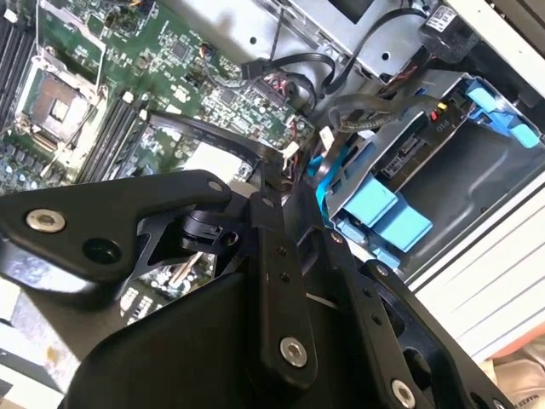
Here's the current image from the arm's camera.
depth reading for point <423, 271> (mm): 213
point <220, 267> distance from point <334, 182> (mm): 153
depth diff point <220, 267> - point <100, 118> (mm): -223
